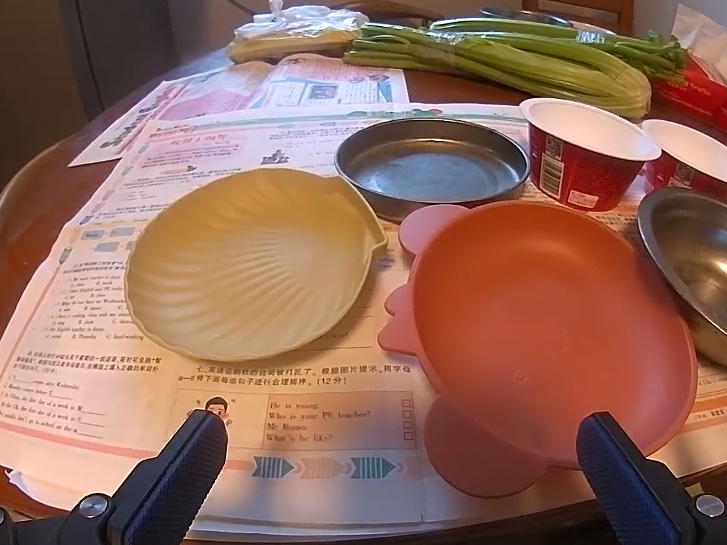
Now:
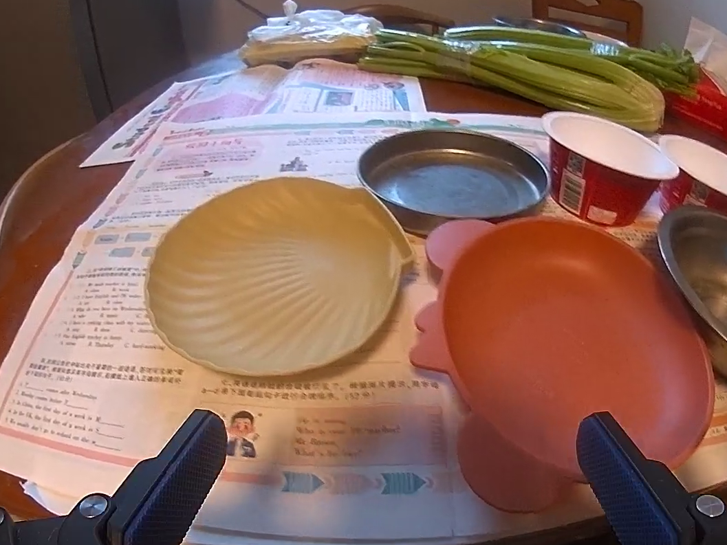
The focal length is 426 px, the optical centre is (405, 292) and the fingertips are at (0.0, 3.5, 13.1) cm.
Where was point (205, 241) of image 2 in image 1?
[185, 233]
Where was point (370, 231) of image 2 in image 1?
[346, 218]
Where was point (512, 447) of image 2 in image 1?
[480, 430]
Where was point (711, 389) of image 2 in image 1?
[694, 372]
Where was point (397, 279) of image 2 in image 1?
[368, 264]
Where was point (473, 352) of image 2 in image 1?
[445, 336]
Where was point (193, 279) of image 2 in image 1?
[173, 270]
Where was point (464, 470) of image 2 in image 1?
[431, 454]
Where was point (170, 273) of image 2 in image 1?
[150, 265]
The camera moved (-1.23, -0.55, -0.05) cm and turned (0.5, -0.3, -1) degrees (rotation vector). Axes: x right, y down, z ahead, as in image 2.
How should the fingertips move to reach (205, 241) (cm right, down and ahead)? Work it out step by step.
Match in image 1: (185, 233)
Lens distortion: too large to triangulate
Depth by eye ≈ 23.5 cm
Right of the camera ≈ -12.0 cm
Down from the camera ≈ -3.1 cm
From the fingertips = (right, down, depth) - fingertips = (-12.0, -3.1, 23.5) - (0.0, 3.5, 13.1) = (-12.0, -6.6, 10.4) cm
Between the fingers? no
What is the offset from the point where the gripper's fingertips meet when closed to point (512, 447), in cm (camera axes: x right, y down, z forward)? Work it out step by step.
Match in image 1: (480, 430)
Lens distortion: too large to triangulate
Depth by eye ≈ 14.3 cm
Right of the camera ≈ 3.8 cm
Down from the camera ≈ 5.6 cm
From the fingertips = (right, down, depth) - fingertips = (3.8, 5.6, 14.3) - (0.0, 3.5, 13.1) = (3.8, 2.1, 1.2) cm
Between the fingers? no
